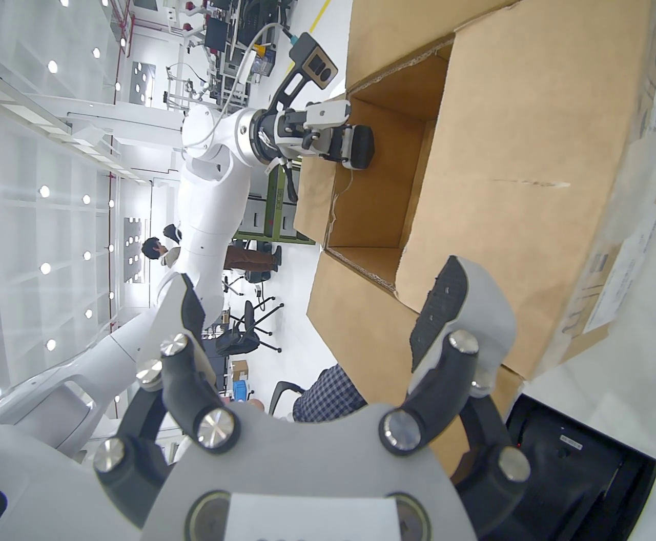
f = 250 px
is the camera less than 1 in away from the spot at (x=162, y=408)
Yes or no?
no
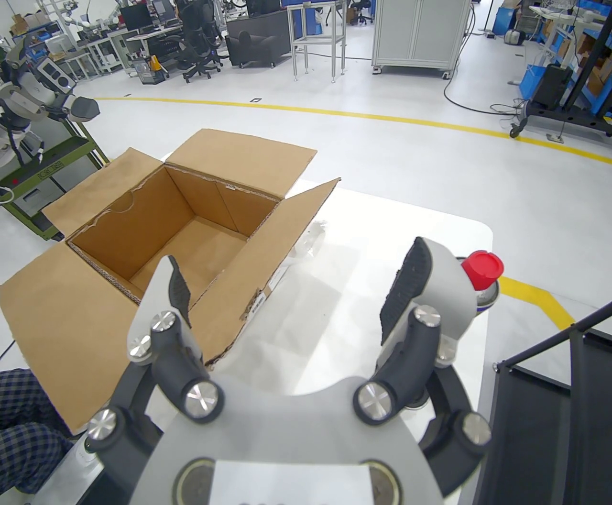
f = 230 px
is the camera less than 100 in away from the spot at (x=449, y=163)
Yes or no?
yes
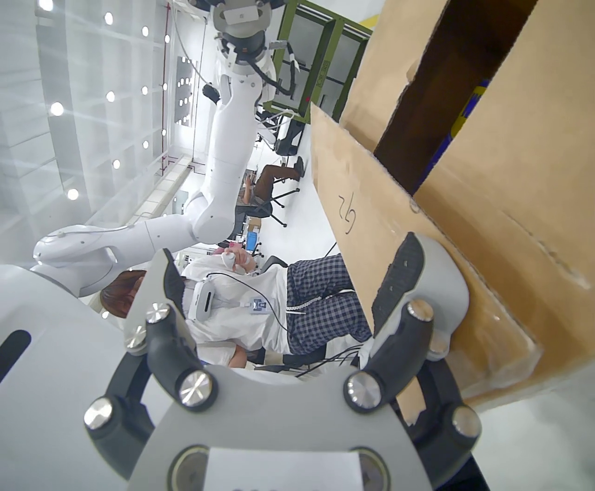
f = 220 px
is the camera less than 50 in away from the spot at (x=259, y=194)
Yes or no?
no
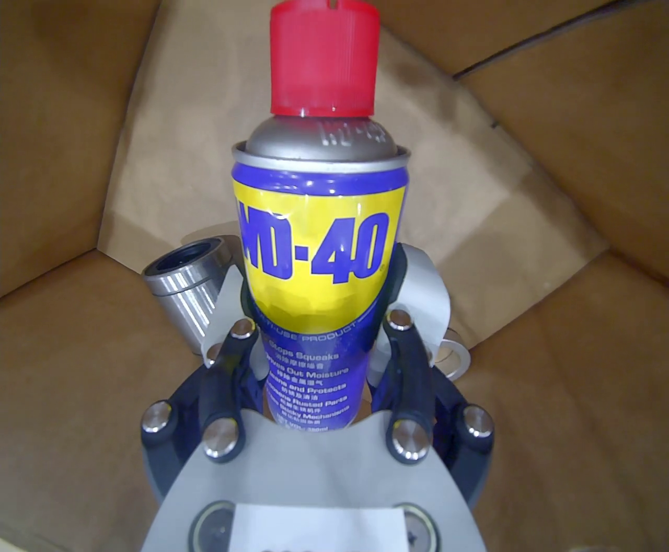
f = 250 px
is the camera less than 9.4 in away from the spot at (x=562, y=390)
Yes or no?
yes
